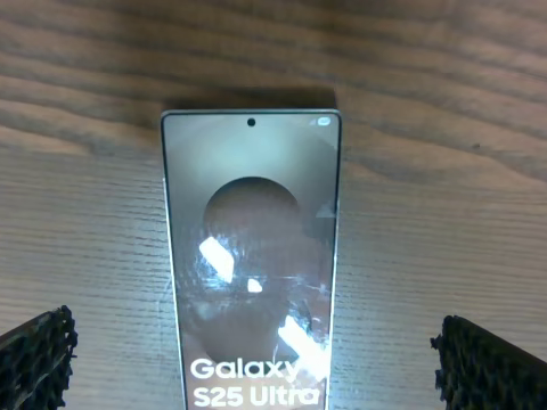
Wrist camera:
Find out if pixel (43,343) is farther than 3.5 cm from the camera Yep
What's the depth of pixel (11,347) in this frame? 7.2 cm
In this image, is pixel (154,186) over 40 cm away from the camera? Nope
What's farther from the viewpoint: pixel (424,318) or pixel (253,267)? Pixel (424,318)
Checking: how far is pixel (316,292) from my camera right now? 18.1 cm
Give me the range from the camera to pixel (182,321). 18.1 cm
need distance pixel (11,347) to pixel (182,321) 11.2 cm
